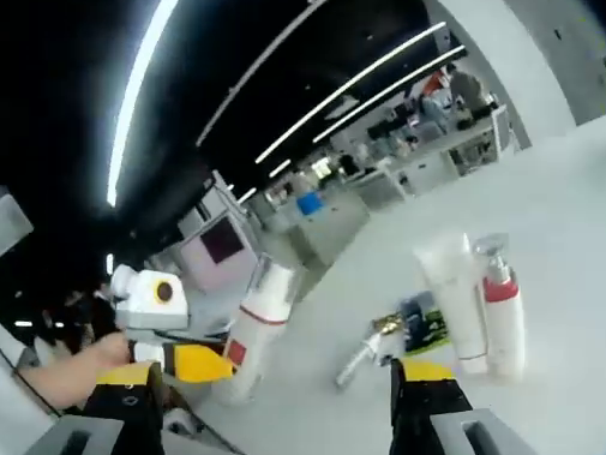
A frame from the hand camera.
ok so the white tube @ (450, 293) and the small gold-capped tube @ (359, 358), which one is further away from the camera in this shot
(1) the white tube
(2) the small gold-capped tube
(2)
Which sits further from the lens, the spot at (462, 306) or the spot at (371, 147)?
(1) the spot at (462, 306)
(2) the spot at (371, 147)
(2)
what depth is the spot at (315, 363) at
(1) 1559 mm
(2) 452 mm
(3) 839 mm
(2)
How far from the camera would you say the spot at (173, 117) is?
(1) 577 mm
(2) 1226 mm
(1)
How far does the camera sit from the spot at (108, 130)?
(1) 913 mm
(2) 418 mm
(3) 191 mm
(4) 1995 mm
(4)
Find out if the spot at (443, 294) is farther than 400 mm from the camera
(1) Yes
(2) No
(2)
